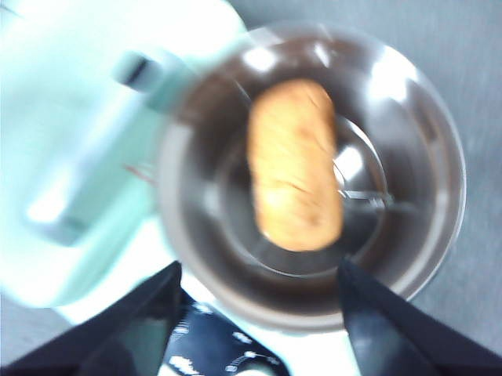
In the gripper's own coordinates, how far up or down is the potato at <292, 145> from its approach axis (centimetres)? up by 2.6 centimetres
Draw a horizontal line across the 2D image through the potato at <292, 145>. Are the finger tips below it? yes
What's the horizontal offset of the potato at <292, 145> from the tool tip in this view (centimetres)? right by 1.7 centimetres
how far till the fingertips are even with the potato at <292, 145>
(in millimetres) about 75 millimetres
